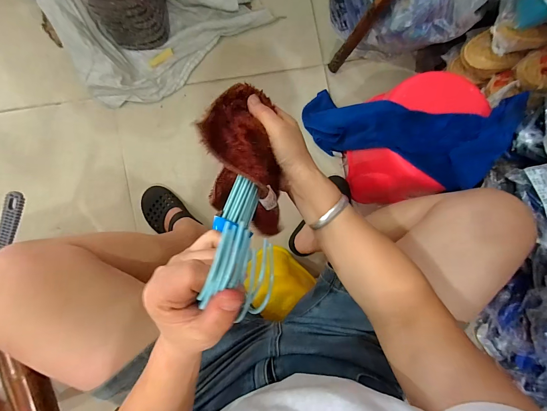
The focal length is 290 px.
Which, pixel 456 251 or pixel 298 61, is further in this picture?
pixel 298 61

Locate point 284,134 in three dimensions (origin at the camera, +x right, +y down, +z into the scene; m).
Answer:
(0.012, -0.081, 0.329)

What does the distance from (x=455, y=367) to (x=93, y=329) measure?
0.403 m

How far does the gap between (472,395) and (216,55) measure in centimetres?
86.8

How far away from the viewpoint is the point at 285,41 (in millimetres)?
822

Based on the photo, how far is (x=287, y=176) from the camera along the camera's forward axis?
1.123 feet

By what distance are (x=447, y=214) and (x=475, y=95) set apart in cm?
34.0

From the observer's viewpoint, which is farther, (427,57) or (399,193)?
(427,57)

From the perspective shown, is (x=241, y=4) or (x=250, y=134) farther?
(x=241, y=4)

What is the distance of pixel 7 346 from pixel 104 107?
62.6 cm

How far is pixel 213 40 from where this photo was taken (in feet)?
2.593

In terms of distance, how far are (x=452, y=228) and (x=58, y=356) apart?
0.566 metres

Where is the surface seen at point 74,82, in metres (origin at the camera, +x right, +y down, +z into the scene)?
(-0.525, -0.324, 0.759)

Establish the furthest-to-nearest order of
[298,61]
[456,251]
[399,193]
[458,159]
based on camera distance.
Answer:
[298,61] > [399,193] > [458,159] > [456,251]

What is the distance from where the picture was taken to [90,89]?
2.498 feet

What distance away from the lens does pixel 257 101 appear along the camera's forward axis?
33.9 cm

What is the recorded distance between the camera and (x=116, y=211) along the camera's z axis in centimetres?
77.4

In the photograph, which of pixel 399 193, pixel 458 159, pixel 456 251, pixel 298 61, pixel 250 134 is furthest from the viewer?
pixel 298 61

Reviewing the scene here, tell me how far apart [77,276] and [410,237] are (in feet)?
1.650

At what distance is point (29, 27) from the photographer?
2.519ft

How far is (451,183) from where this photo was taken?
59.4cm

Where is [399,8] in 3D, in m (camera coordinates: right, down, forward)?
(0.279, -0.435, 0.636)

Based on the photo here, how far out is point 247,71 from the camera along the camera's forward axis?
0.812 metres
